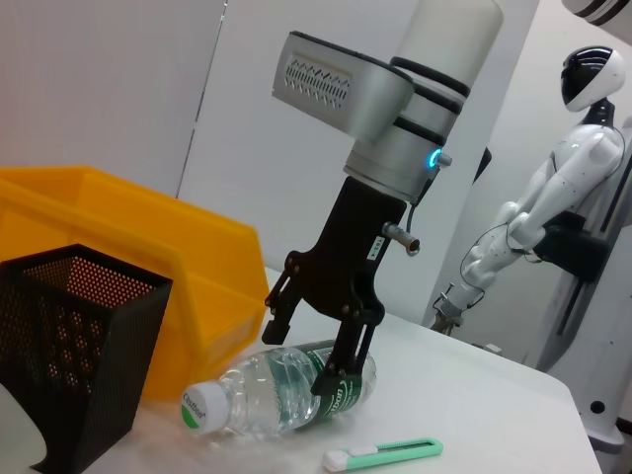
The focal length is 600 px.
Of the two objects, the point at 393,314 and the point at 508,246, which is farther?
the point at 508,246

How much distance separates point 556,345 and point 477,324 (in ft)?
1.688

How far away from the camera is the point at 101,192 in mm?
564

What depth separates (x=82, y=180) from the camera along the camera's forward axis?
1.853 ft

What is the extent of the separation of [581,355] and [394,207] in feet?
5.803

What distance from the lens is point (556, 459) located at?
55.5 cm

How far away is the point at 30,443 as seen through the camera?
0.935ft

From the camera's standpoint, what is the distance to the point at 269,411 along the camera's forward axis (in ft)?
1.378

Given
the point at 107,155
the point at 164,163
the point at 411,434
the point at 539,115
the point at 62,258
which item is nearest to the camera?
the point at 62,258

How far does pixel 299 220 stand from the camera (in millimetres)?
858

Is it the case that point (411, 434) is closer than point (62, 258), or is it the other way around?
point (62, 258)

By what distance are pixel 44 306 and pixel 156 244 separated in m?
0.098

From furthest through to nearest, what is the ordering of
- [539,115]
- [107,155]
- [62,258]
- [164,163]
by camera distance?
[539,115], [164,163], [107,155], [62,258]

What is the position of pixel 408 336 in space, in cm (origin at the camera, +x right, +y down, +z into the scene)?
(12.4, 12.2, 75.8)

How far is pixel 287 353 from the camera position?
0.453 metres

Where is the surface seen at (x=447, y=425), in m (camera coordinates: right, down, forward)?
(0.126, 0.170, 0.554)

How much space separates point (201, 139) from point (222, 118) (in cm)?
4.3

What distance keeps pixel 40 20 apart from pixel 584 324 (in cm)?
181.1

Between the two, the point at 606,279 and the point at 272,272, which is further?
the point at 606,279

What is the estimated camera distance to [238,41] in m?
0.833

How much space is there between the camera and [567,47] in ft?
7.546

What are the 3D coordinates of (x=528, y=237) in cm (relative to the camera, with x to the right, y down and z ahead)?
(67.0, -0.5, 185.1)

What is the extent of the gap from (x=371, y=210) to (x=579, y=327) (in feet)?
5.775
